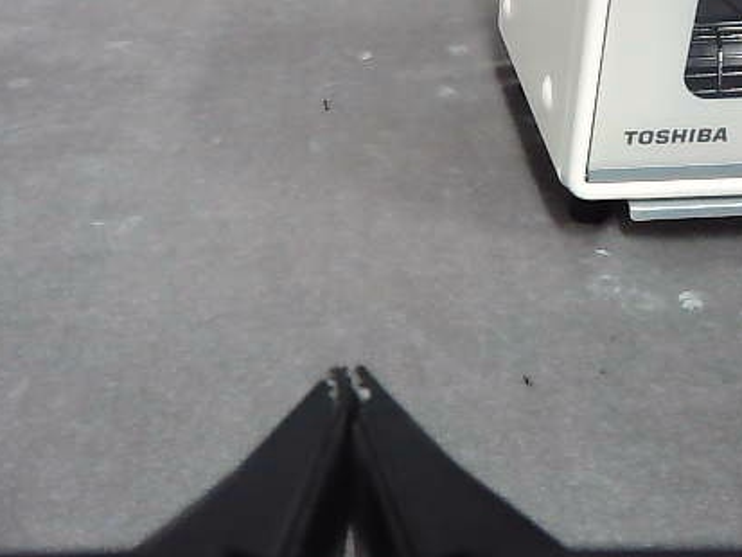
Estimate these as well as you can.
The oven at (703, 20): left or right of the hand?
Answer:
right
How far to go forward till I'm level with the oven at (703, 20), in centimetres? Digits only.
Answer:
21.5
